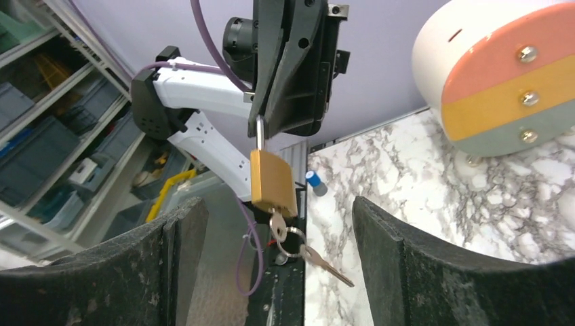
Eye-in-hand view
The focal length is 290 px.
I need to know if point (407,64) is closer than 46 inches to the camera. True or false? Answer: True
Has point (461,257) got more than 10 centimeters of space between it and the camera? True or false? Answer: False
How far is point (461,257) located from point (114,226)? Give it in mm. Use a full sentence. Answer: The distance of point (461,257) from point (114,226) is about 2863 millimeters.
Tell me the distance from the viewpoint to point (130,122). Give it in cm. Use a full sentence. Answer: Point (130,122) appears at a camera distance of 246.7 centimeters.
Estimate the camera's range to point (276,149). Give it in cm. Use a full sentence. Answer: Point (276,149) has a depth from the camera of 92.1 centimeters.
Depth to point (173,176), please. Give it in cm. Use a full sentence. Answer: From the viewpoint of this photo, point (173,176) is 267.3 centimeters away.
